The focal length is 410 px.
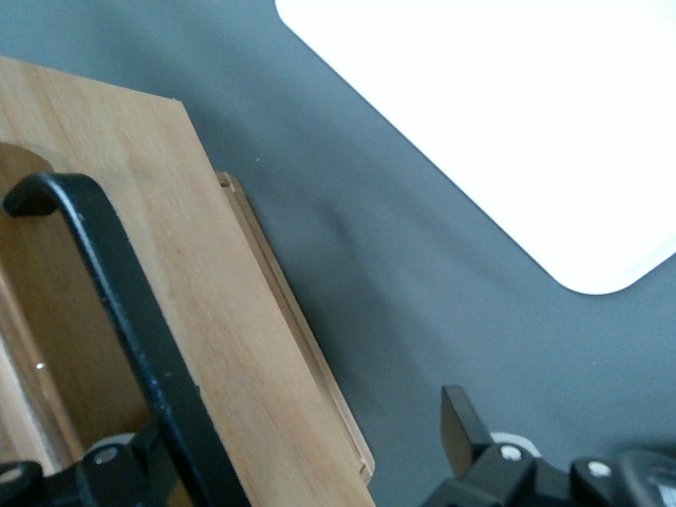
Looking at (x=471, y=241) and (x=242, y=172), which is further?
(x=242, y=172)

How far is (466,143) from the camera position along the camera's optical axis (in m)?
0.32

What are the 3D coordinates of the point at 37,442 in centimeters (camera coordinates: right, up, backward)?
(-10.1, -6.2, -13.3)

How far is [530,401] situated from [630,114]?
234mm

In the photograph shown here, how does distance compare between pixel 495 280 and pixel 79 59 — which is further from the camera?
pixel 79 59

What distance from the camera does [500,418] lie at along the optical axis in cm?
35.6

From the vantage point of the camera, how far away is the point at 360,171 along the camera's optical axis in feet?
1.21

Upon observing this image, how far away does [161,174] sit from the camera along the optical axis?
19.3 cm

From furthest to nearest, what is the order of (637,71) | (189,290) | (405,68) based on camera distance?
(405,68), (637,71), (189,290)

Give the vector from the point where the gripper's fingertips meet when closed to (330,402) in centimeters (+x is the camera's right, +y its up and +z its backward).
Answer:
(-0.3, -9.1, -23.9)

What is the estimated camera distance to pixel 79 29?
0.48 metres

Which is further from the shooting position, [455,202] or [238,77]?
[238,77]

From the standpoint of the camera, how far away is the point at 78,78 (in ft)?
0.59

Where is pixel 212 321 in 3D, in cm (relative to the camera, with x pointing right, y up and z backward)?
(-5.6, -2.9, -17.6)

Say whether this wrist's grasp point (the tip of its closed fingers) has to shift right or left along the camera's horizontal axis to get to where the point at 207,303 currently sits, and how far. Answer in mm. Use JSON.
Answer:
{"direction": "left", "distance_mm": 50}

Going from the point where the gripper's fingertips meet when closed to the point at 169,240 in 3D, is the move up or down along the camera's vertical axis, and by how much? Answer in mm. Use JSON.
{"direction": "up", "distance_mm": 59}

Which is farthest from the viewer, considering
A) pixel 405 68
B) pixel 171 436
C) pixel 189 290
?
pixel 405 68

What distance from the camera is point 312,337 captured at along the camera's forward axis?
41.6 centimetres

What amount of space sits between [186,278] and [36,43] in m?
0.55

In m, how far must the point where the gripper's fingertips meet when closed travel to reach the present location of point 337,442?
0.06

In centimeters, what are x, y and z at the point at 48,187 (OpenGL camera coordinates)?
(-8.7, 2.0, -11.9)

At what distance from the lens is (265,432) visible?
16.7 centimetres

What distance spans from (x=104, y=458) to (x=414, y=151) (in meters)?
0.31

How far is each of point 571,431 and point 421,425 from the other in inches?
5.02

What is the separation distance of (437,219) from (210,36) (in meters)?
0.29

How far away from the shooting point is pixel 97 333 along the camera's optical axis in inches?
6.19

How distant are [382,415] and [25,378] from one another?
329mm
